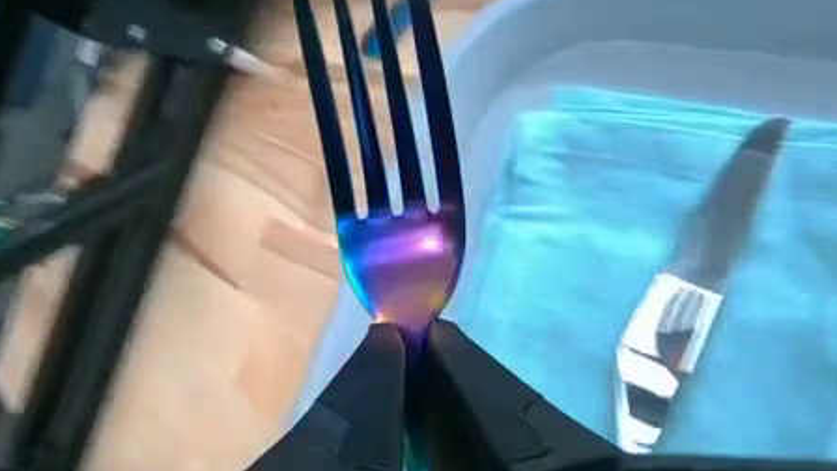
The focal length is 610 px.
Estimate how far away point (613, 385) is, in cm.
18.9
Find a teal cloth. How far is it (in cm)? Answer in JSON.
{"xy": [619, 156], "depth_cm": 20.1}
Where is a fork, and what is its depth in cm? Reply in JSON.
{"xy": [402, 242], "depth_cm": 10.6}
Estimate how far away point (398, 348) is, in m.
0.09
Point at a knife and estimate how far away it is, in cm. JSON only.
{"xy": [664, 341], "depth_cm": 18.2}
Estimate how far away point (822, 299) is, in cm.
15.9
